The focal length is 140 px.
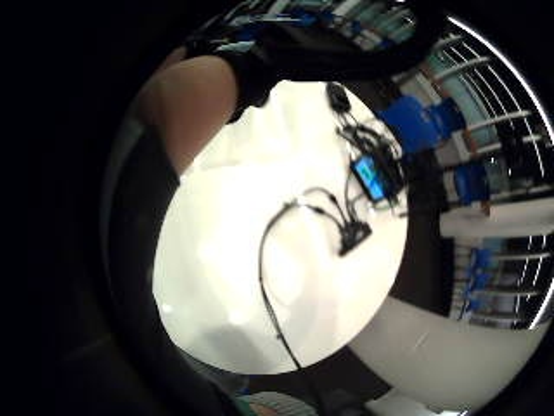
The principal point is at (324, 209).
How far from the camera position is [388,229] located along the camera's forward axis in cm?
38.7

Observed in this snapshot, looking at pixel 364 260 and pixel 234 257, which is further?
pixel 364 260

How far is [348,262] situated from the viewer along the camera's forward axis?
1.055 feet

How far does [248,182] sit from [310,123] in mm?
224

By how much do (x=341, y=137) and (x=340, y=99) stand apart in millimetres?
151

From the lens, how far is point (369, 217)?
0.37 meters

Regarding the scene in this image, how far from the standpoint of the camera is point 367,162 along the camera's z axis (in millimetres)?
347

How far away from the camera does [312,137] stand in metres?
0.33

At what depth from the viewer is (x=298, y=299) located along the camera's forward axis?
0.27 m

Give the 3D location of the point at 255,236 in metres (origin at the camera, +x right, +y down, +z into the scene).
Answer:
(-0.137, 0.053, 0.256)

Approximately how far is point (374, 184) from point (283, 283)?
32.3 centimetres

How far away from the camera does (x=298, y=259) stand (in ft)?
0.93

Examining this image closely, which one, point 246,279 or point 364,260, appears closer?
point 246,279

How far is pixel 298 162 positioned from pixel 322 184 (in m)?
0.08

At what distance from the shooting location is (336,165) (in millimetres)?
346

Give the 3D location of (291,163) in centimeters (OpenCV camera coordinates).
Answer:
(-7.4, -10.2, 30.1)

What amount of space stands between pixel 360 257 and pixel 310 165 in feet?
0.84

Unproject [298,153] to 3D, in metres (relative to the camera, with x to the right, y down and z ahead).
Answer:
(-0.061, -0.131, 0.311)

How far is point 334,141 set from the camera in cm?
35.6

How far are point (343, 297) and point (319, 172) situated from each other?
307 mm
